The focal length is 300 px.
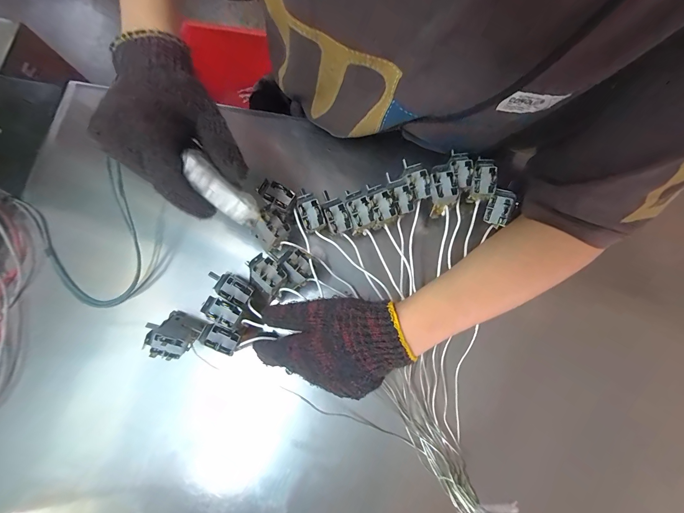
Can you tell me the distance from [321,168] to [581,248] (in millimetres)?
322

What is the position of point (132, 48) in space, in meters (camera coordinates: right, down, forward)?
(-0.173, -0.172, 0.252)

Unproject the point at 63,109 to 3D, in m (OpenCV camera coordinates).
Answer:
(-0.390, -0.205, 0.429)

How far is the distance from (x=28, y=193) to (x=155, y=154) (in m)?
0.337

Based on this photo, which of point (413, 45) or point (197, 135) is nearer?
point (413, 45)

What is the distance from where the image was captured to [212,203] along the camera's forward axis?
10.16 inches

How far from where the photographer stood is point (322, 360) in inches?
10.95

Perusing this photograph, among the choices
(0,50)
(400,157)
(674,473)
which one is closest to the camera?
(400,157)

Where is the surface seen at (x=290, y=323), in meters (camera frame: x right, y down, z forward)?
(-0.050, 0.065, 0.294)

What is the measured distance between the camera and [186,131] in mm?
247

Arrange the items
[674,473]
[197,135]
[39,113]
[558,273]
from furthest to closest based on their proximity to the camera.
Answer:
[674,473]
[39,113]
[558,273]
[197,135]

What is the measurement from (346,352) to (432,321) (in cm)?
8.4

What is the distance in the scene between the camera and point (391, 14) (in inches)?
8.11

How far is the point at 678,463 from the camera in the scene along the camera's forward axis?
0.993 meters

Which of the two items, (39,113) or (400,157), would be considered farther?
(39,113)

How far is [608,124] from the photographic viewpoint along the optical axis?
252 mm

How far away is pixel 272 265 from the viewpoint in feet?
1.011

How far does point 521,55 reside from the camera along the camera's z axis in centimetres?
19.5

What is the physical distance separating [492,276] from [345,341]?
150 millimetres

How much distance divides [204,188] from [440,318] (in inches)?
9.20

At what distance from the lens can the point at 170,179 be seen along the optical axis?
0.234 metres

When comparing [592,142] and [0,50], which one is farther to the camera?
[0,50]

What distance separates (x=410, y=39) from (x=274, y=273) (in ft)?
0.742
